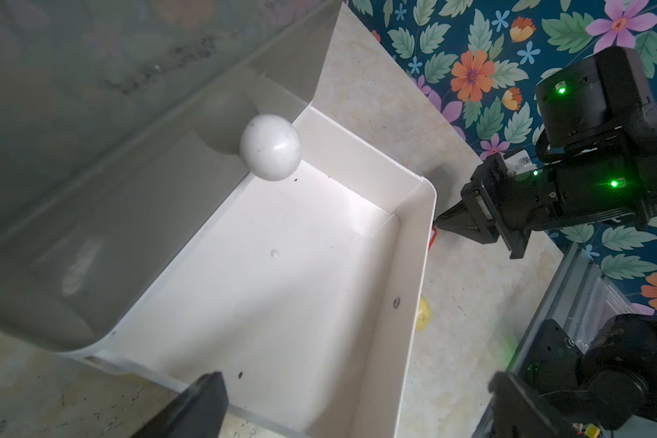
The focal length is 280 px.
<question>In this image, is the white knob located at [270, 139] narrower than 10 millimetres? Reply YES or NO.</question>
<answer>NO</answer>
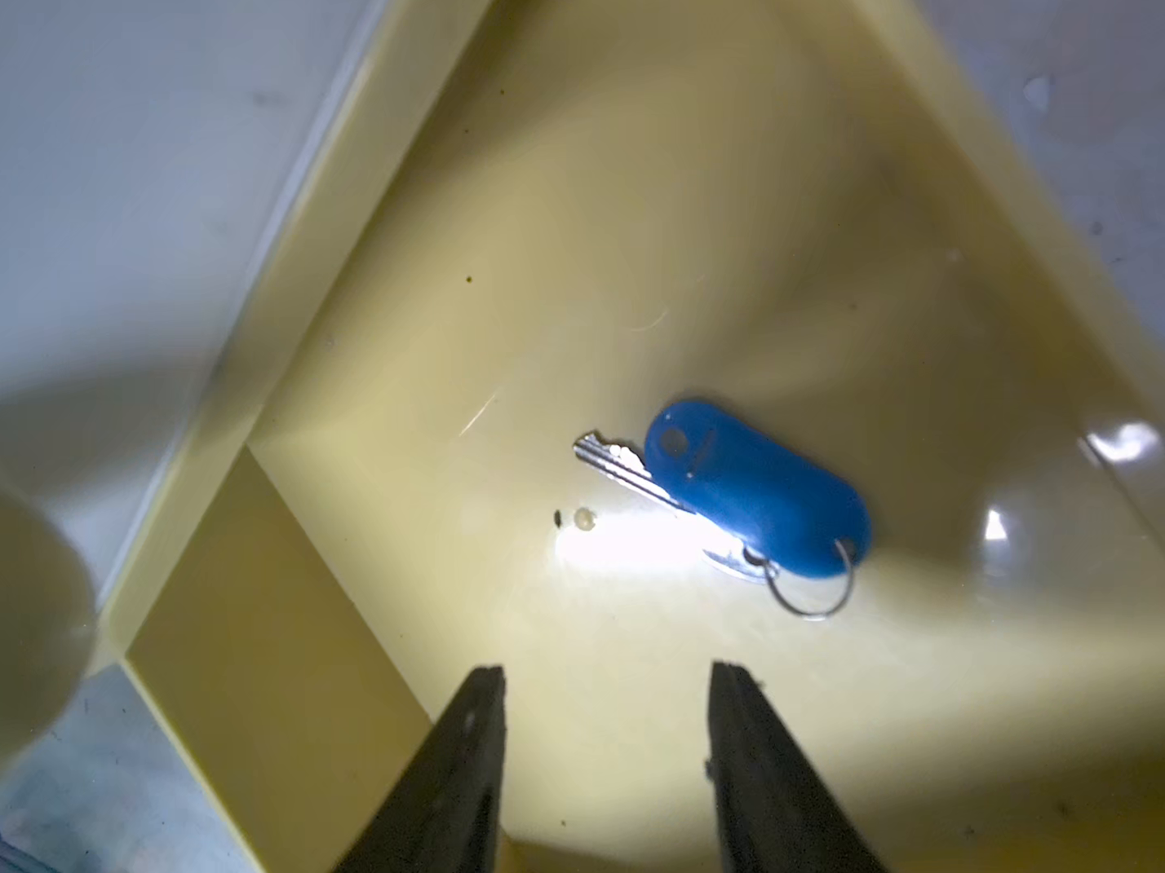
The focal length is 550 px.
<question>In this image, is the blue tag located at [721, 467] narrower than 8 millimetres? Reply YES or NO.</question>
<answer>NO</answer>
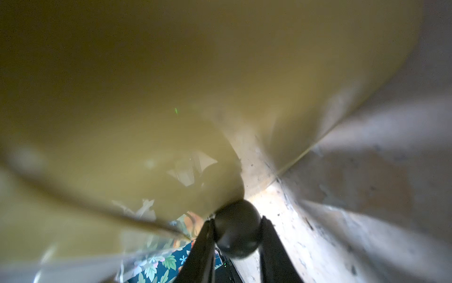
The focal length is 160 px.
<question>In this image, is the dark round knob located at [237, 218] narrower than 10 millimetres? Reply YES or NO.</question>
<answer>NO</answer>
